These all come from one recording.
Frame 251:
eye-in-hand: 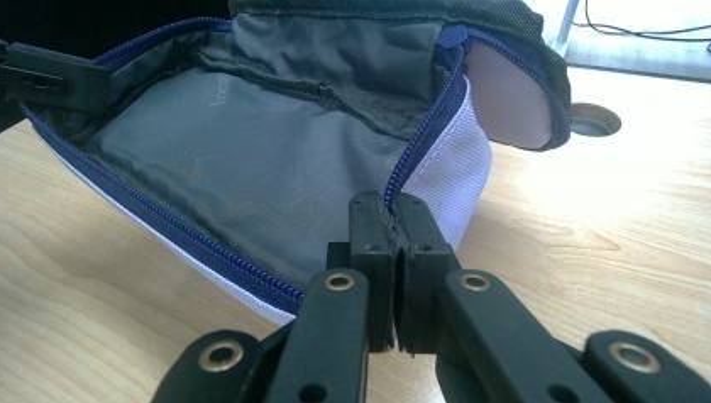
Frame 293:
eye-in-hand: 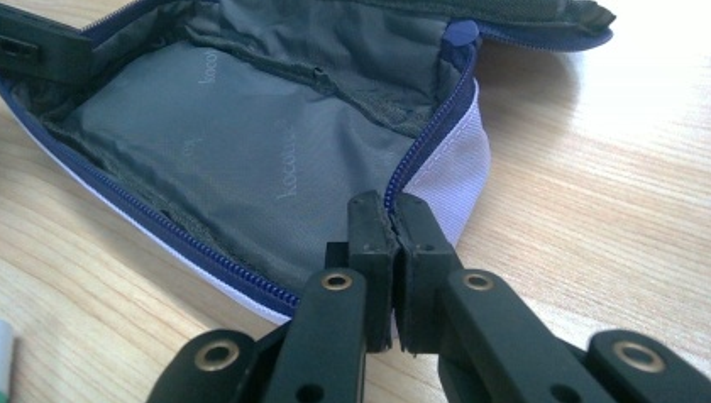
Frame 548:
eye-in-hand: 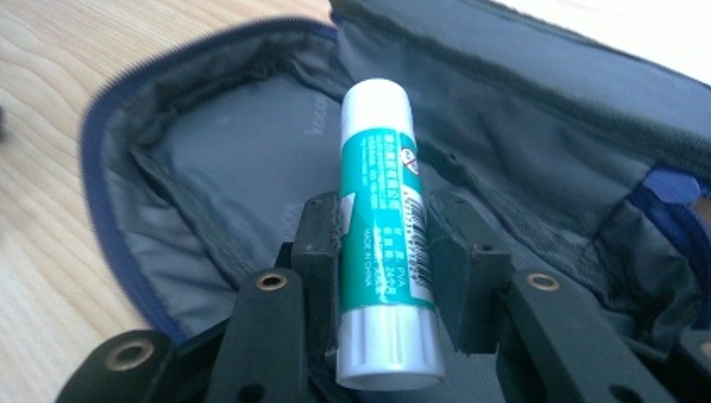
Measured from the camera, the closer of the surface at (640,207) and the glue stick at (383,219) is the glue stick at (383,219).
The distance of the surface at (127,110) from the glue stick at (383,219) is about 0.13 meters.
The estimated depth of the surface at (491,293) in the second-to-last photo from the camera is 0.07 meters.
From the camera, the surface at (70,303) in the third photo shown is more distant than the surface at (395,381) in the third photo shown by 0.07 meters.
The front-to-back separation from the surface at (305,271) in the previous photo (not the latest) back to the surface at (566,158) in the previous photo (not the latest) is 0.04 meters.
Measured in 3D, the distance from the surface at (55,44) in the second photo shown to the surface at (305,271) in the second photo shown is 0.17 meters.
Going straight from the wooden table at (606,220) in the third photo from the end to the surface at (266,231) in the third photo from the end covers 0.22 meters.
